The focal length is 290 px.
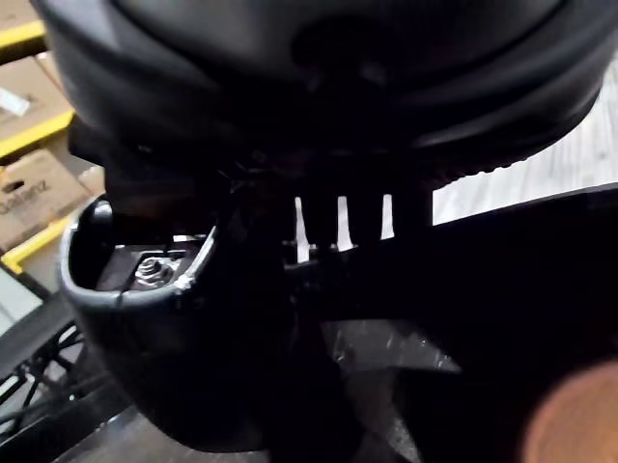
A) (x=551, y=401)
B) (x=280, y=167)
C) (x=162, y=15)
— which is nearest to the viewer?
(x=162, y=15)

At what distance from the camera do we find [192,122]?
5.6 centimetres

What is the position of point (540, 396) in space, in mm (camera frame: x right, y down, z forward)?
(72, 51, 92)

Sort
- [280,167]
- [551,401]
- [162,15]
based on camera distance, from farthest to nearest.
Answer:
[551,401], [280,167], [162,15]

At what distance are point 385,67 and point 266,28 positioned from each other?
0.020 metres

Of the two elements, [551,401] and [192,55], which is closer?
[192,55]

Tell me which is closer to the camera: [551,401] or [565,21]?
[565,21]

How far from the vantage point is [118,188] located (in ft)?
0.215

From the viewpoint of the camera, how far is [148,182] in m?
0.064

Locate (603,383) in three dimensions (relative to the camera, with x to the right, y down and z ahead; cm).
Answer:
(9.4, 4.8, 9.2)

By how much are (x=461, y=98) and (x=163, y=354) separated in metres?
0.081

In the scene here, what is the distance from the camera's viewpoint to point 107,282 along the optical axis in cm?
6.2

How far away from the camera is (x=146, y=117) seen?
0.056 metres

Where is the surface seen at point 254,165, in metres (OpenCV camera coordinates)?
(-0.013, -0.015, 0.063)

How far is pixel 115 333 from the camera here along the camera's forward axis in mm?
60

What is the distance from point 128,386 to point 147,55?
72mm

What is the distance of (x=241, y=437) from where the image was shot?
85 millimetres

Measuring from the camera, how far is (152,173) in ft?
0.208

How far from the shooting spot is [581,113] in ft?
0.214

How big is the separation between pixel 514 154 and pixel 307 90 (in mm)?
51

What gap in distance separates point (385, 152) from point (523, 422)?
0.094m

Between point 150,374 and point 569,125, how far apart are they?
113 mm

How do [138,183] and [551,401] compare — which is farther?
[551,401]
